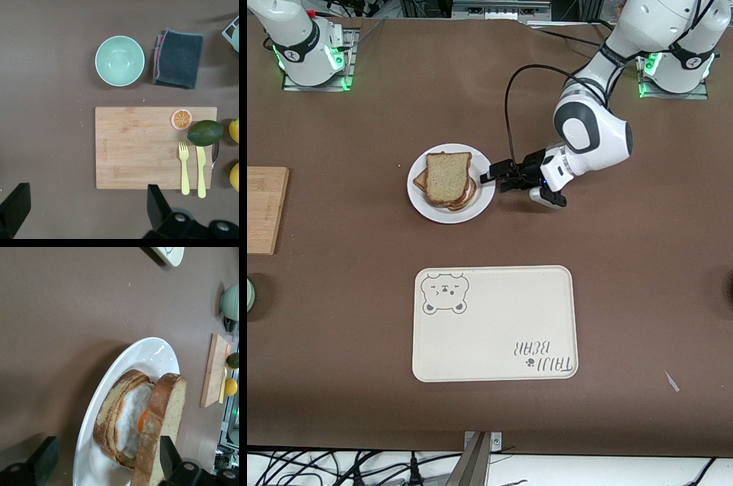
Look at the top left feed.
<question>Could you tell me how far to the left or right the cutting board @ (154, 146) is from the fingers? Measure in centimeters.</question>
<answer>Lining my fingers up with the cutting board @ (154, 146) takes a sideways move of 15.3 cm right.</answer>
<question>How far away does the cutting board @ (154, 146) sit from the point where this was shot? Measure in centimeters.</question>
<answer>The scene depth at the cutting board @ (154, 146) is 54.9 cm.</answer>
